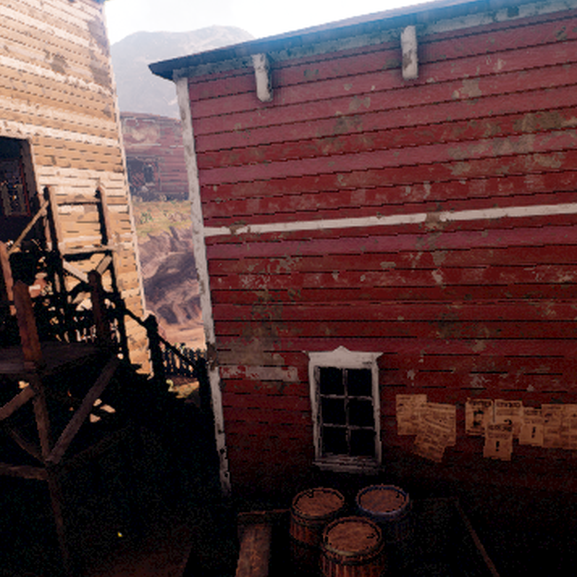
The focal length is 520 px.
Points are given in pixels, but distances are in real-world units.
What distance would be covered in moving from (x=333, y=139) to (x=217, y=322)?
9.65 ft

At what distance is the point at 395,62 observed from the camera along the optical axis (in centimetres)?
604

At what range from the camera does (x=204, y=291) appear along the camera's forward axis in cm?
738

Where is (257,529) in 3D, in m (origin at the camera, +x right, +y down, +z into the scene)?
(-0.36, 2.88, 5.97)

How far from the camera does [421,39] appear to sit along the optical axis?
591 centimetres

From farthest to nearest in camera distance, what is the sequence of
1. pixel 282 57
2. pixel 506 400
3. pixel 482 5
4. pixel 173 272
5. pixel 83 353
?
pixel 173 272, pixel 83 353, pixel 282 57, pixel 506 400, pixel 482 5

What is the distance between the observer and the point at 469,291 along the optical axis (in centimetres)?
609

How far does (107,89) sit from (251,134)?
916 centimetres

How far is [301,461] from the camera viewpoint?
7236mm

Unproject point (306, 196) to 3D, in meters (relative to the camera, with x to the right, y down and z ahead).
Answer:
(0.24, -1.14, 6.67)

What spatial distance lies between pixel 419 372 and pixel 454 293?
1103 mm

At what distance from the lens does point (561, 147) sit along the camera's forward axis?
217 inches

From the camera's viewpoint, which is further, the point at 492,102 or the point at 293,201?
the point at 293,201

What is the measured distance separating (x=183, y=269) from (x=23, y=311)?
23491 mm

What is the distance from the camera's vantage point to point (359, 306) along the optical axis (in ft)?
21.6

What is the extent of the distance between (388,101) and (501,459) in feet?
14.9

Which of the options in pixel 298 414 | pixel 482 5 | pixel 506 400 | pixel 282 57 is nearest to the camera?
pixel 482 5

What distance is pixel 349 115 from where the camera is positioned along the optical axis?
6.32 m

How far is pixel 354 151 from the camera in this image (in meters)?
6.35

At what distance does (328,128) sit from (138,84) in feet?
272

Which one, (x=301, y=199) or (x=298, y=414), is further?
(x=298, y=414)

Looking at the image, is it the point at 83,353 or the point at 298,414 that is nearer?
the point at 298,414

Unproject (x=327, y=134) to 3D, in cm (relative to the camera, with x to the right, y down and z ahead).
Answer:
(49, -184, 644)
